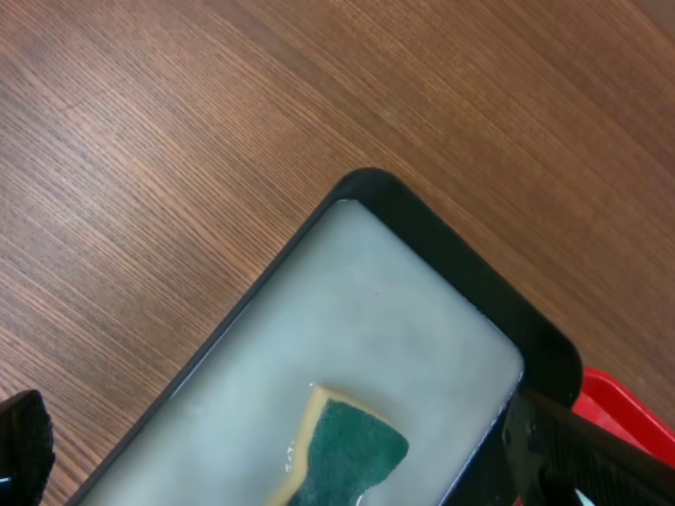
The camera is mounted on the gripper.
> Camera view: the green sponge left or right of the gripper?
Right
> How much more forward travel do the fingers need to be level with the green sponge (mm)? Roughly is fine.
100 millimetres
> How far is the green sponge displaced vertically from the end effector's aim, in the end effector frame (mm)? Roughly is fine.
126 millimetres down
